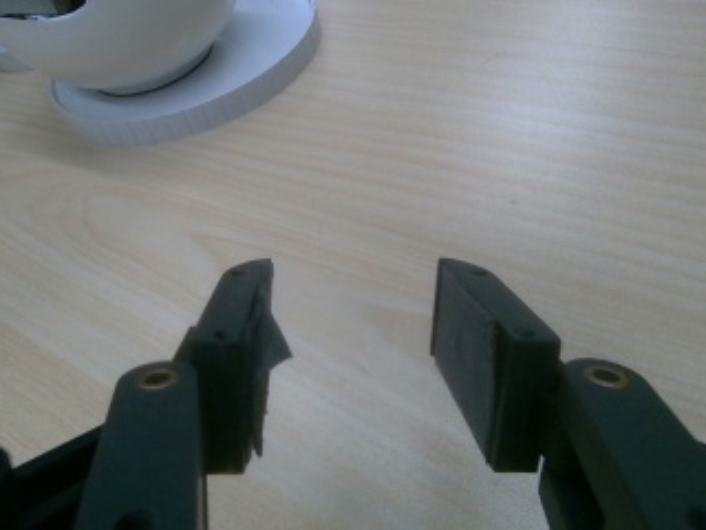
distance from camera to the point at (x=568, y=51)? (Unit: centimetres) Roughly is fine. around 23 centimetres
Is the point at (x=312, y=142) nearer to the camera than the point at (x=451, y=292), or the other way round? the point at (x=451, y=292)
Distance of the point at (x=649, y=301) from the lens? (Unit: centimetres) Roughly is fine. around 15 centimetres
